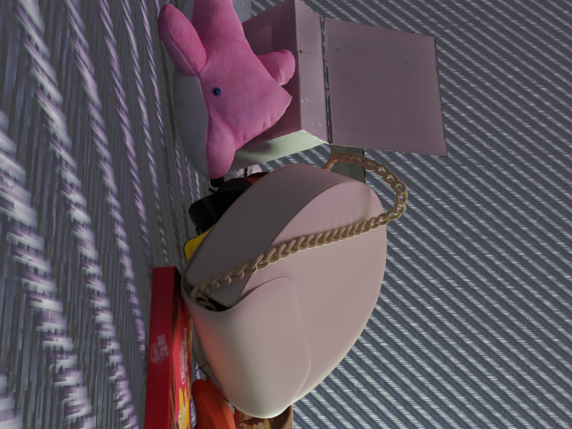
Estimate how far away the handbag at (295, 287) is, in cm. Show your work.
Edge pixels: (389, 170), (212, 376)
Physical span ≈ 24.8 cm
Span in the image = √((389 - 212)² + (376 - 170)²) = 272 px
Focal length ≈ 550 px
Distance = focal length × physical span / span in the image = 550 × 24.8 / 272 = 50.1 cm
